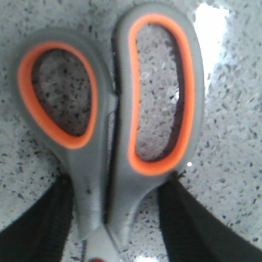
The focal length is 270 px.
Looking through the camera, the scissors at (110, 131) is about 12.1 cm away.
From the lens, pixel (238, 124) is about 12.3 cm away.
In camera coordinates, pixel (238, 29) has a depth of 11.2 cm.
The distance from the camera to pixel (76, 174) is 11.7 cm.
